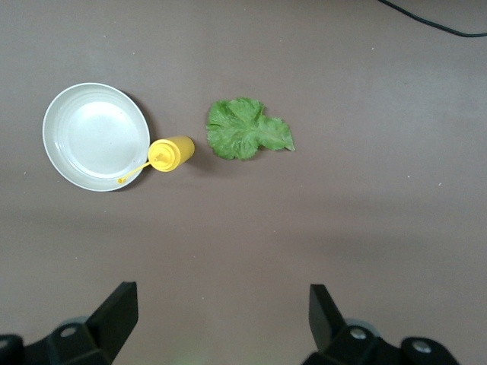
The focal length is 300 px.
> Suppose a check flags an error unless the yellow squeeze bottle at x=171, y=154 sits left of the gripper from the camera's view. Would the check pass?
yes
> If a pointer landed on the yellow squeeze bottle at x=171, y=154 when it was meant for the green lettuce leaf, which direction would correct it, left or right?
right
